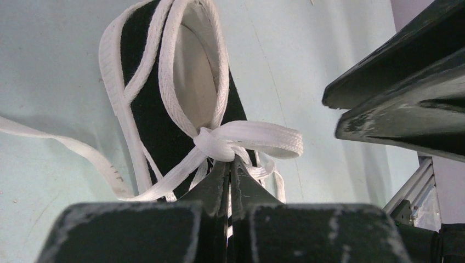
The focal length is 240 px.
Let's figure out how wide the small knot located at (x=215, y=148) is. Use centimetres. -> 1.1 centimetres
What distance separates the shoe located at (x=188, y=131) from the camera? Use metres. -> 0.130 metres
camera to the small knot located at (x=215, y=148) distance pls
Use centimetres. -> 11.7 centimetres
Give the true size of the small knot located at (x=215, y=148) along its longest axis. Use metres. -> 0.022 metres
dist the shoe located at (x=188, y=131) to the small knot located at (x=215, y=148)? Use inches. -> 0.9 inches
